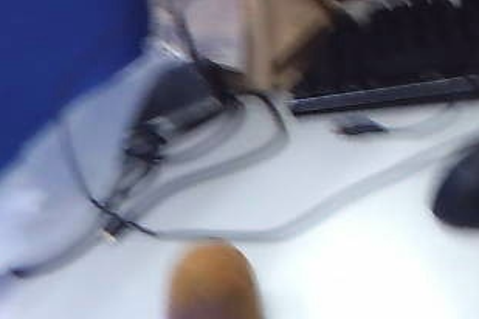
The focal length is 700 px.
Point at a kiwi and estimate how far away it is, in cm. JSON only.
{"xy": [214, 304], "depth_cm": 34.8}
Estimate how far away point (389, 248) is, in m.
0.414
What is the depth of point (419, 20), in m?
0.586
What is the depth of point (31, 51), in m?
0.657
